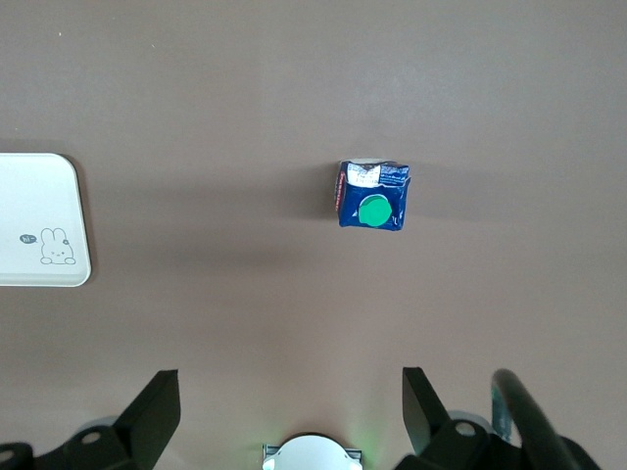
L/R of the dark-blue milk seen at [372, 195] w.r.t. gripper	Right.
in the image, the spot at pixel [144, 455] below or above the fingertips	Below.
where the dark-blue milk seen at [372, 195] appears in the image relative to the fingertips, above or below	Above.
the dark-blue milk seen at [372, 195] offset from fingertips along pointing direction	0.227 m.
